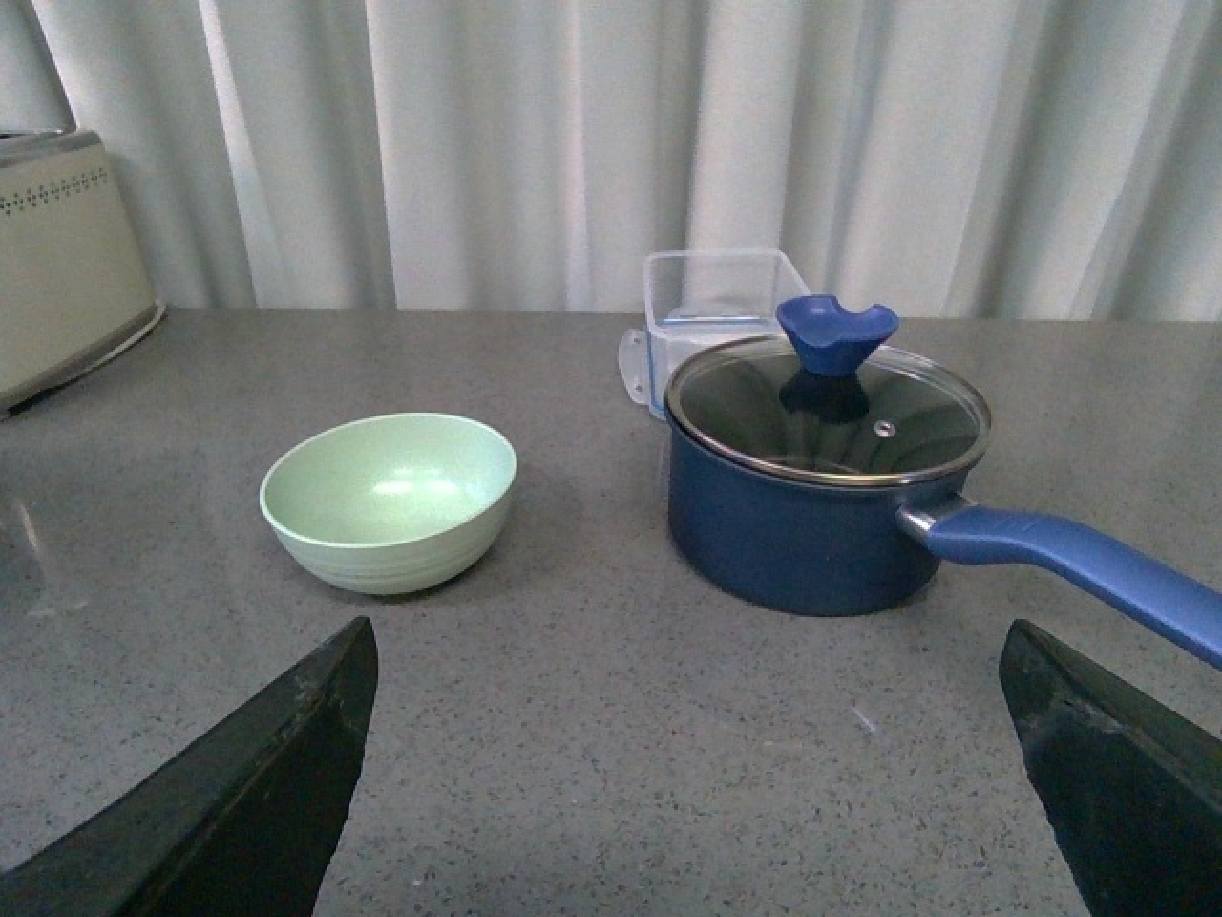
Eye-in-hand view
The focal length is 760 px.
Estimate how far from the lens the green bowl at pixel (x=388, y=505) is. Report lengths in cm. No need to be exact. 46 centimeters.
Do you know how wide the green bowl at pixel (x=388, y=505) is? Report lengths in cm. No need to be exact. 13 centimeters.
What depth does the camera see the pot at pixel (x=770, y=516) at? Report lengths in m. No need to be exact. 0.36 meters.
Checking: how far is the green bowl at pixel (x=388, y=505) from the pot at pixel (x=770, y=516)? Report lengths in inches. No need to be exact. 9 inches.
